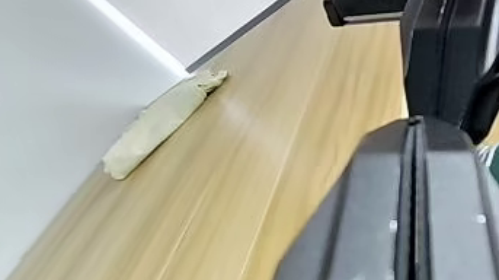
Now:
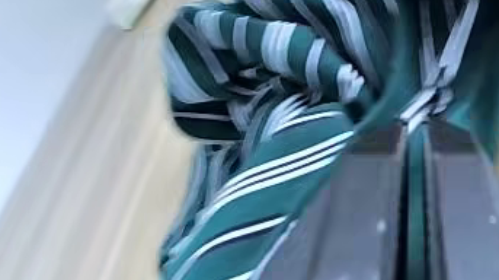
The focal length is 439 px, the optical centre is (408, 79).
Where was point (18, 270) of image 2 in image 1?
out of view
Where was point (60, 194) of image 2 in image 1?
out of view
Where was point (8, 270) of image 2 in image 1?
out of view
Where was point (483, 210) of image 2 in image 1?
on the gripper
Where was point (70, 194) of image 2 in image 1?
out of view
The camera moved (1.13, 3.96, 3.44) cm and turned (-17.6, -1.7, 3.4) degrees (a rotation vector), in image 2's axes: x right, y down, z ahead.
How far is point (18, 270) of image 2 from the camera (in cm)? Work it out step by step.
Match in image 1: out of view, so can't triangulate
Depth by eye ≈ 43.6 cm
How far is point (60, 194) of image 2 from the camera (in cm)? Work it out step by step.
Match in image 1: out of view, so can't triangulate
Depth by eye ≈ 47.0 cm
